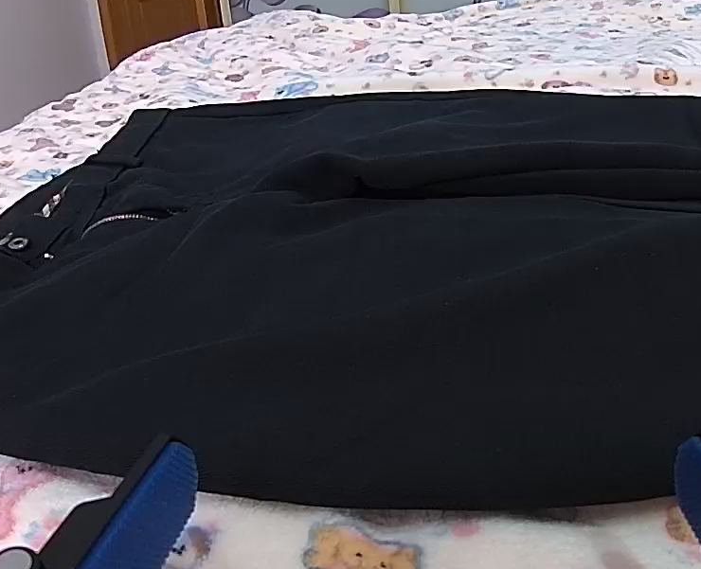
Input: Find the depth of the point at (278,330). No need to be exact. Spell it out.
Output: Nineteen centimetres
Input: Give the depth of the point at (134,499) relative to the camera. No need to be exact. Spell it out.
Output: Nine centimetres
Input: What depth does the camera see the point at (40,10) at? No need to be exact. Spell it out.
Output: Two hundred forty-eight centimetres
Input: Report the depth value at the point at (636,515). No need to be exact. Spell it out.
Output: Thirteen centimetres
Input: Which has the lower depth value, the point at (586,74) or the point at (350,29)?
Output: The point at (586,74)
